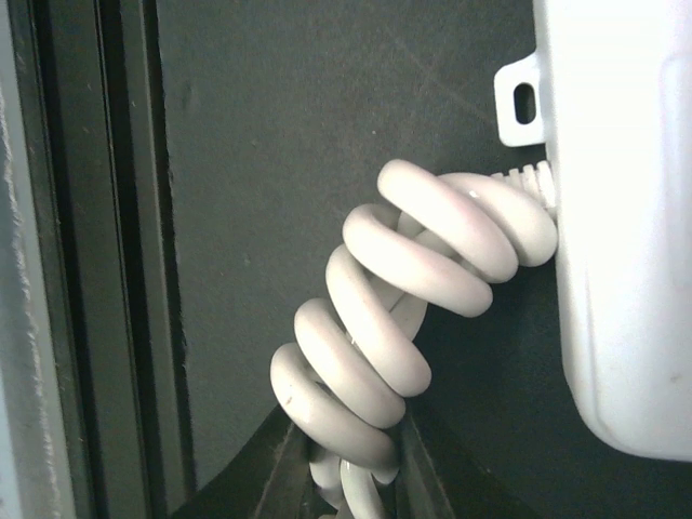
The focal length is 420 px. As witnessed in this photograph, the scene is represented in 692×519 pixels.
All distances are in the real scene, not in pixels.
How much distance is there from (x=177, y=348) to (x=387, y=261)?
8.8cm

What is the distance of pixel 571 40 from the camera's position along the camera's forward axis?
65mm

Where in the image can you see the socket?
(616, 216)

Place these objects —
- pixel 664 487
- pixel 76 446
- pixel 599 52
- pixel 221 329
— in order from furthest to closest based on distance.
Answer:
pixel 76 446 → pixel 221 329 → pixel 664 487 → pixel 599 52

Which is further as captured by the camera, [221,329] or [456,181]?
[221,329]

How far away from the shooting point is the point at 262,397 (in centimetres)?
12.3

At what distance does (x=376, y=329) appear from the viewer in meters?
0.074

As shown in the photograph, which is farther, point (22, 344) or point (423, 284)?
point (22, 344)

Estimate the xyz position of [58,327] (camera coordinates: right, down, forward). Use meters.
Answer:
(-0.103, 0.024, 0.153)

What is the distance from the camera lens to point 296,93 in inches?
4.11

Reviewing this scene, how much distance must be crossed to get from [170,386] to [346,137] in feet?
0.317

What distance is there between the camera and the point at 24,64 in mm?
139

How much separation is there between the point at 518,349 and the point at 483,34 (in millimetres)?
67

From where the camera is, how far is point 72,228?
0.143 meters

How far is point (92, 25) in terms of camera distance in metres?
0.126

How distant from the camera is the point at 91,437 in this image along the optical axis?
6.18 inches

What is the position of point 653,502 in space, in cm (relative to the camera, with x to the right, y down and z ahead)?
(6.4, 5.0, 8.7)

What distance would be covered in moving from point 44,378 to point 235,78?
140mm
